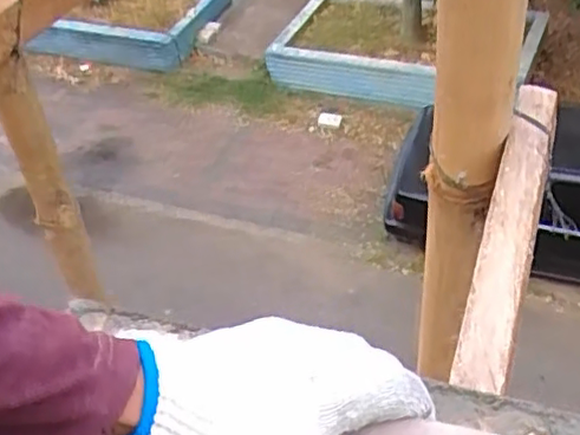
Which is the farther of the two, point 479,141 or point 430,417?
point 479,141

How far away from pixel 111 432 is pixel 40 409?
0.109ft

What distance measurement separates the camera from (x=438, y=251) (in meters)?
0.719

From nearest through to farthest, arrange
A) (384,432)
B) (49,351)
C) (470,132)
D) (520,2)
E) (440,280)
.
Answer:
(49,351) < (384,432) < (520,2) < (470,132) < (440,280)

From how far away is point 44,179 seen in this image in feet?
3.451

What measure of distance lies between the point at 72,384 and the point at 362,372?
5.50 inches

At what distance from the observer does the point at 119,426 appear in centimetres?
32.1

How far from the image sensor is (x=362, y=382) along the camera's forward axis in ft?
1.160

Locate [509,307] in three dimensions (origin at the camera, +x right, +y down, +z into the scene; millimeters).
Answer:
(152, 62, 489)

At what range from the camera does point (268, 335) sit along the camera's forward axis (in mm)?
385

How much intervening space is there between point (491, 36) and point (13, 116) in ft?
2.189

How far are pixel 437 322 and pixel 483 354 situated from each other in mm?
314

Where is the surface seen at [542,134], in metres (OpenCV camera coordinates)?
(0.220, -0.072, 0.615)

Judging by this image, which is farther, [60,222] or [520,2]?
[60,222]

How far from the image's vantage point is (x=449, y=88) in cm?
56.4

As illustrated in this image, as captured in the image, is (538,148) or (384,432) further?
(538,148)

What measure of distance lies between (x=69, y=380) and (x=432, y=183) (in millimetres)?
422

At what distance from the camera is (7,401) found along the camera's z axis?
0.302 metres

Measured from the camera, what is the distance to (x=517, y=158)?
587 millimetres

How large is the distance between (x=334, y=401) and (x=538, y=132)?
0.367m

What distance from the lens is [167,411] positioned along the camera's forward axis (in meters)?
0.328

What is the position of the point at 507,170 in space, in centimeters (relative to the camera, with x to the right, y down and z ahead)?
(17.7, -3.8, 57.8)

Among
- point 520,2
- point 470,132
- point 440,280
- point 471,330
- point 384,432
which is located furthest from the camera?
point 440,280
